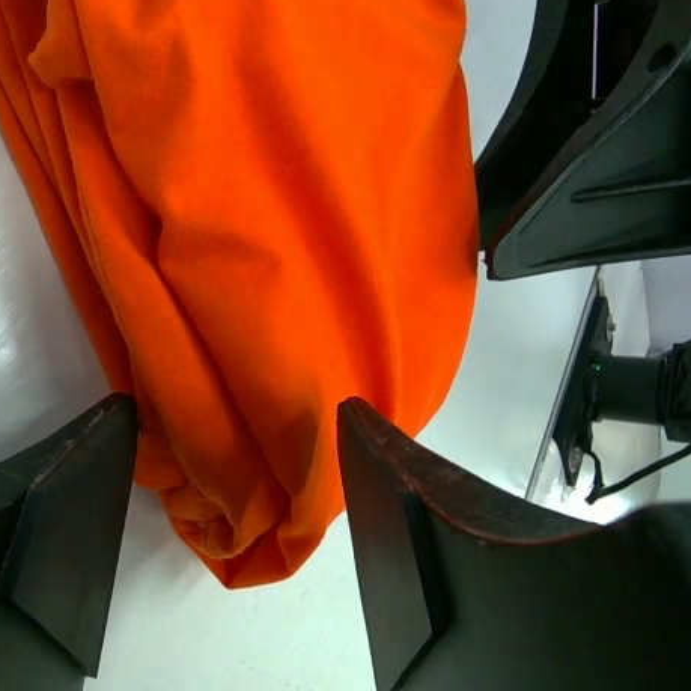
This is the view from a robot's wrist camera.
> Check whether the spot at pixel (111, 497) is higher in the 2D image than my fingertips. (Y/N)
N
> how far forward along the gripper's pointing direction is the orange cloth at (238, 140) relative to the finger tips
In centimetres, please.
Roughly 3.5 centimetres
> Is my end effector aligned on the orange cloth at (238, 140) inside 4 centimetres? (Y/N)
N
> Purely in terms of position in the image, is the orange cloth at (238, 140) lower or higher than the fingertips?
Higher
